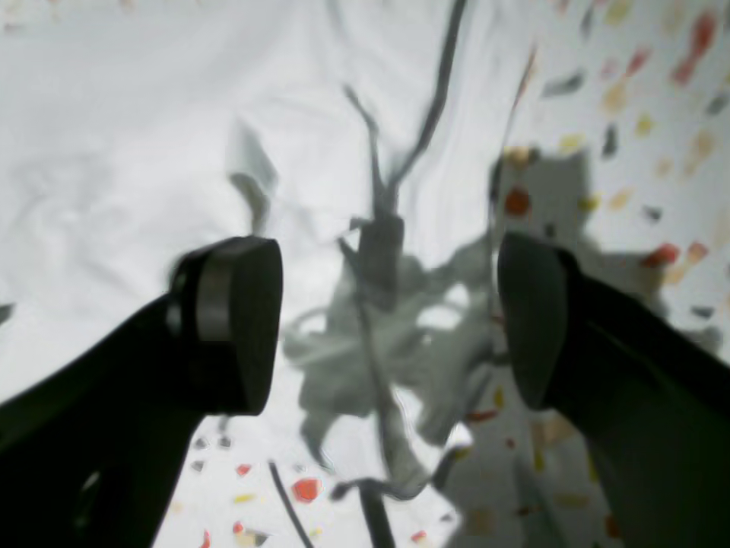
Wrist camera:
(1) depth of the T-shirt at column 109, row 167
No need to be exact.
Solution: 25 centimeters
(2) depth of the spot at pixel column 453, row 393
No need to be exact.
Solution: 20 centimeters
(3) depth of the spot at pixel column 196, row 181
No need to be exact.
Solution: 24 centimeters
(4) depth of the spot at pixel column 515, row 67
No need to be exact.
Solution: 20 centimeters
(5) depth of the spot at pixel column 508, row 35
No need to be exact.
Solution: 21 centimeters
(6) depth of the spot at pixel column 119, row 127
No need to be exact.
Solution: 26 centimeters
